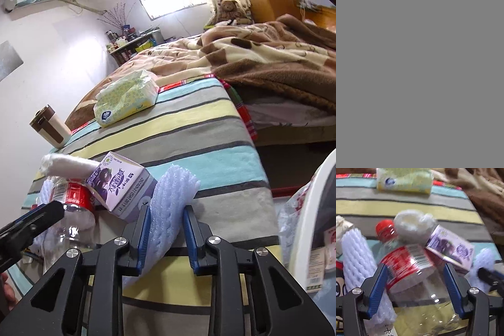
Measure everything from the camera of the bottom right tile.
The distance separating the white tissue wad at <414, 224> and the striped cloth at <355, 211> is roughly six inches.
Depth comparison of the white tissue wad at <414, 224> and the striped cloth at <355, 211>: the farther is the striped cloth.
